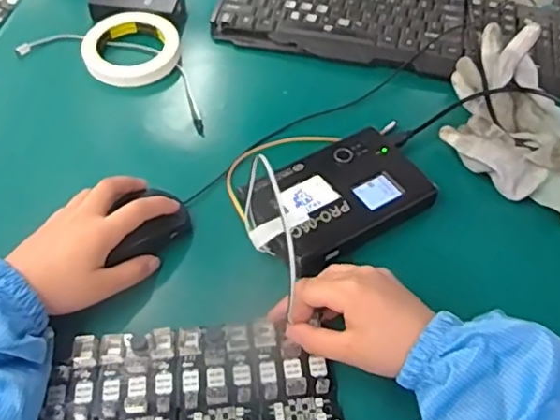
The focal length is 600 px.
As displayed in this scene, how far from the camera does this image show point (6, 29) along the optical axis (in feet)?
2.369

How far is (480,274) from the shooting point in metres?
0.592

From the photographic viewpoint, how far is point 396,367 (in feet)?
1.293

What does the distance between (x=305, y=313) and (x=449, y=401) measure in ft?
0.376

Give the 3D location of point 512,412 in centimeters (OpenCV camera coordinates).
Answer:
(14.3, 12.4, 36.0)

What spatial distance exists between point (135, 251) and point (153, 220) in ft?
0.095

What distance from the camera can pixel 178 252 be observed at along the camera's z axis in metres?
0.516

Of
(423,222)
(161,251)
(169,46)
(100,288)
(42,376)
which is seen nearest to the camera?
(42,376)

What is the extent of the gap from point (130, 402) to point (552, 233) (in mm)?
403

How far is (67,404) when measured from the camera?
424mm

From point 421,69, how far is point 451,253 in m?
0.209

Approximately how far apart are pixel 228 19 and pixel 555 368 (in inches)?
20.44

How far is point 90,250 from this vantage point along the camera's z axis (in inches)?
17.72

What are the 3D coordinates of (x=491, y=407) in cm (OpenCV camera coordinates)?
(13.2, 12.4, 36.7)

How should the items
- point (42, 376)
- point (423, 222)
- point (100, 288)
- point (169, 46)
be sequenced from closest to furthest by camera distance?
point (42, 376) → point (100, 288) → point (423, 222) → point (169, 46)

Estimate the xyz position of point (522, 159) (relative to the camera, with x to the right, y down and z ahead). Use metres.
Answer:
(0.224, -0.047, 0.551)

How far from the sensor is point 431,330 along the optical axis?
390mm

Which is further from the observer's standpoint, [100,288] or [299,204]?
[299,204]

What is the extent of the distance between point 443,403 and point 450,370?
22 mm

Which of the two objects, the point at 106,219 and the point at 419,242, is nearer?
the point at 106,219

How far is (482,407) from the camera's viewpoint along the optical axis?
369 millimetres

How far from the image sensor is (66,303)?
1.440 feet

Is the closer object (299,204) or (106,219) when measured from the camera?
(106,219)
